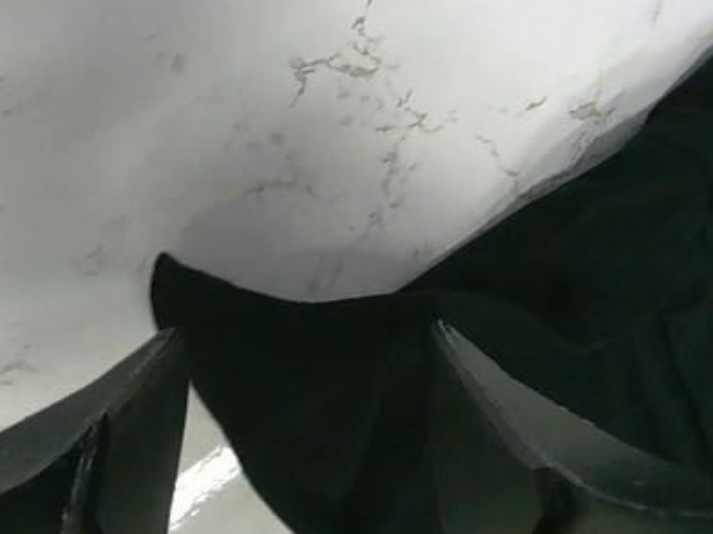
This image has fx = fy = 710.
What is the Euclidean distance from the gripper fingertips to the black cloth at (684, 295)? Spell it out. Sixteen centimetres.
